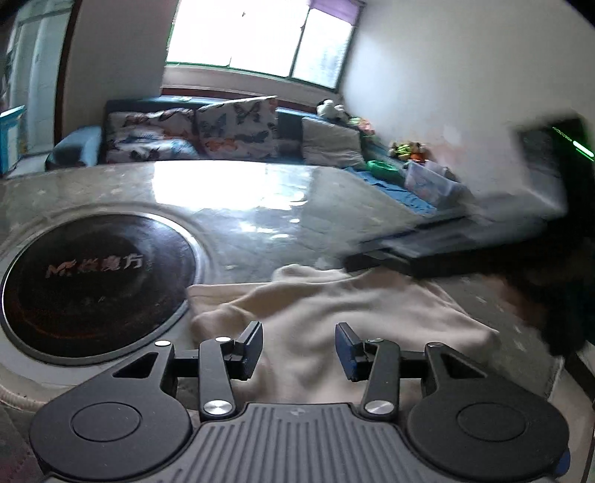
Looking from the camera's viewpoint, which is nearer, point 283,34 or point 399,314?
point 399,314

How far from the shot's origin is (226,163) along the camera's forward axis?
21.64 inches

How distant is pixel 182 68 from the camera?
1.91 metres

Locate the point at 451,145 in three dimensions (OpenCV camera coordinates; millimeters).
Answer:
(1291, -989, 1901)

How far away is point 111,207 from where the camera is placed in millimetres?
308

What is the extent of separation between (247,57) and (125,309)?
3011mm

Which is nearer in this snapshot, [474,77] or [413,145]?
[474,77]

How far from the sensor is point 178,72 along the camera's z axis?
1915 mm

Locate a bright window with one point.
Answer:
[260,37]

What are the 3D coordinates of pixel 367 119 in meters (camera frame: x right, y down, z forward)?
(0.761, -1.574, 2.644)

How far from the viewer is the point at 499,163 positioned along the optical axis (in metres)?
1.56

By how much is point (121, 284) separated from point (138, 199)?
18.1 centimetres

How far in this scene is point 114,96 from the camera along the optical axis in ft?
4.39

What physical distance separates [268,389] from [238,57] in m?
3.05

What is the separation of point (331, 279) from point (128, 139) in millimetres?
1709

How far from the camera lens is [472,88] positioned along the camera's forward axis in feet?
5.14

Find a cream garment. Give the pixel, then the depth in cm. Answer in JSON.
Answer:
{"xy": [335, 312], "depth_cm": 21.9}

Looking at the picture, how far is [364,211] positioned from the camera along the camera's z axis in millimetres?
499
